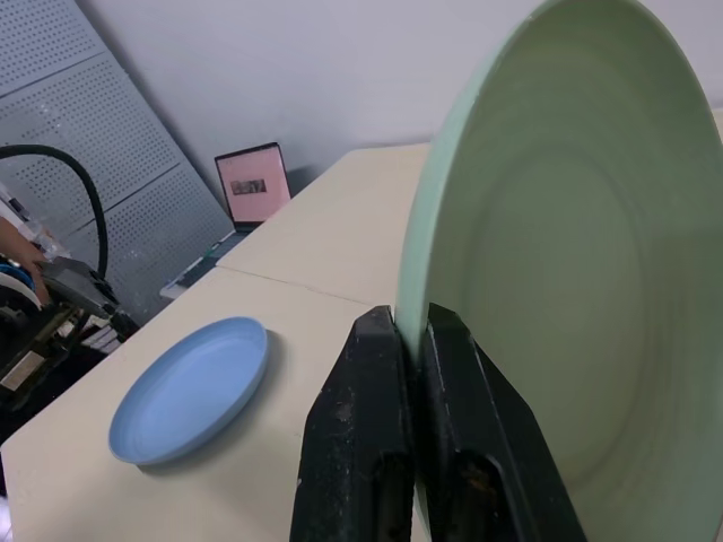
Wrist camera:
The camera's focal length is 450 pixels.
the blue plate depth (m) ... 0.48
